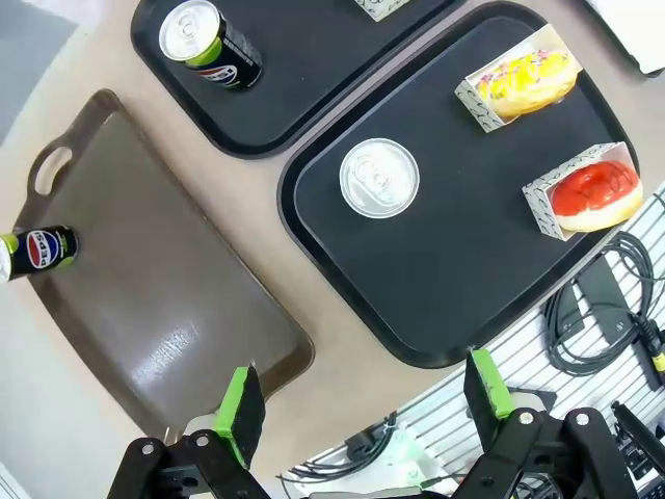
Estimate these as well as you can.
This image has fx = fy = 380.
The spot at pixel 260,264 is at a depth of 37.6 centimeters.
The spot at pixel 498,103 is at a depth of 27.0 centimeters.
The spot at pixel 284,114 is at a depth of 34.1 centimeters.
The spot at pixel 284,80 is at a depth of 33.4 centimeters.
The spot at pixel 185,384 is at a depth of 40.0 centimeters.
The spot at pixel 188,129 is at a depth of 34.7 centimeters.
